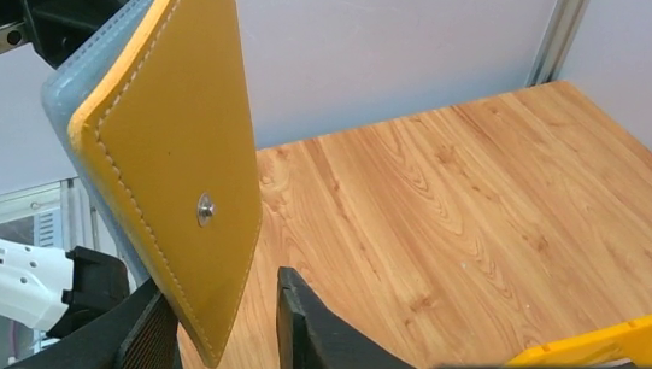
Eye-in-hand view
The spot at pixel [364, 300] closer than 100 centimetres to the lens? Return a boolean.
True

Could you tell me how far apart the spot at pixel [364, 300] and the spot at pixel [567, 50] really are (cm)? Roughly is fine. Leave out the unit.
57

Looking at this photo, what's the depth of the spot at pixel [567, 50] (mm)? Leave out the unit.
907

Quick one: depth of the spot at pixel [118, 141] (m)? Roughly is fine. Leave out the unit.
0.08

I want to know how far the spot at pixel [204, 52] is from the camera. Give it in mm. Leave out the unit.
113

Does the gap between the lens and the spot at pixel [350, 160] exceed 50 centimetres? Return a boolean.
True

